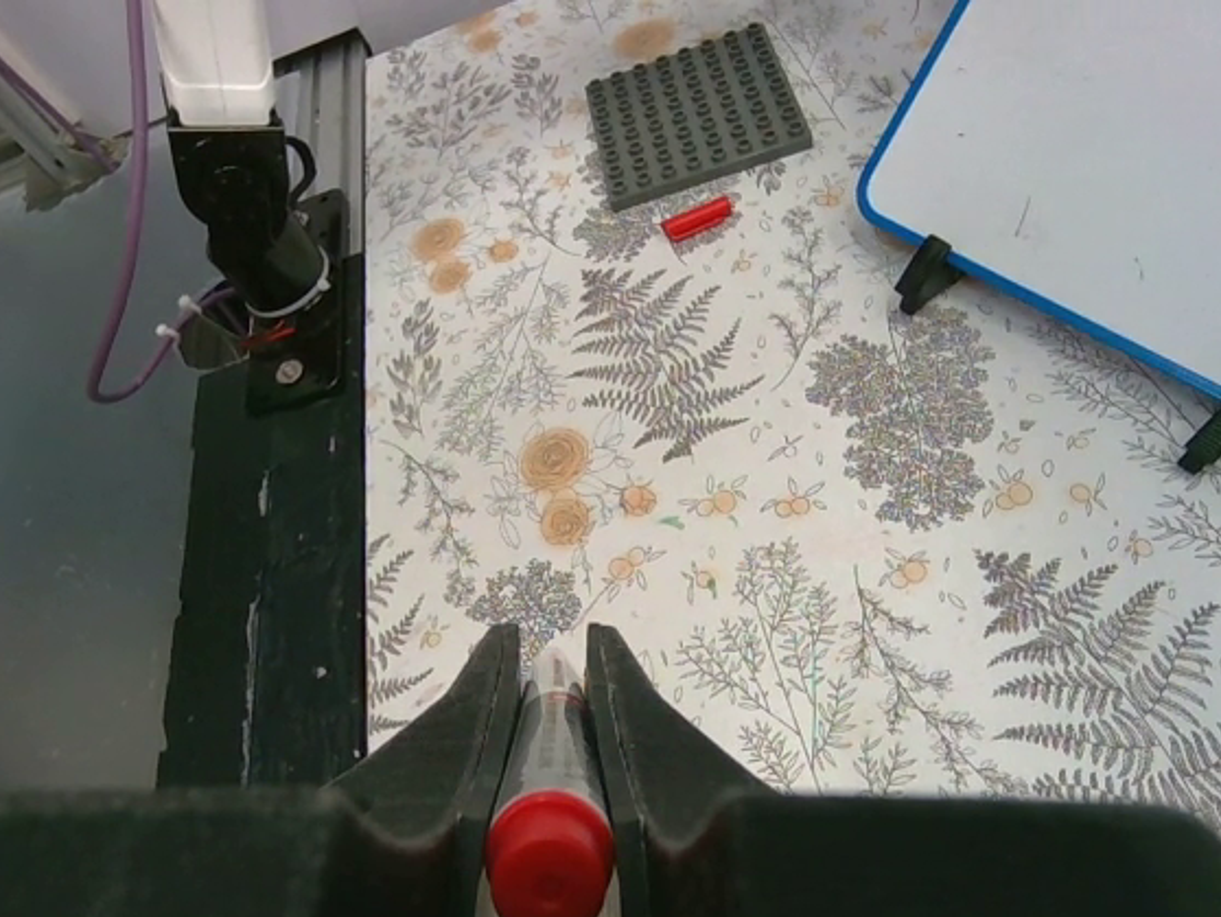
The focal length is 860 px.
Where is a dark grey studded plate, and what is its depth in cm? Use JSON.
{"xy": [699, 114], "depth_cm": 55.7}
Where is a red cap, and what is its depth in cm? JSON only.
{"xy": [552, 841], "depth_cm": 6.9}
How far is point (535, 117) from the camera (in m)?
0.620
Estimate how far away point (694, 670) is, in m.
0.390
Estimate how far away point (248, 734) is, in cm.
44.5
